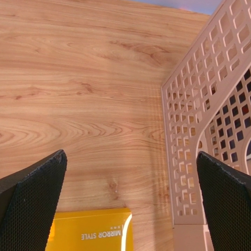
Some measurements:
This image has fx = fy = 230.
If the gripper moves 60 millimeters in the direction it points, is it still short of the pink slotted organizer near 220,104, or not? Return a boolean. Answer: True
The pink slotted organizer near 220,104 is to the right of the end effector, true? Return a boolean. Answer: True
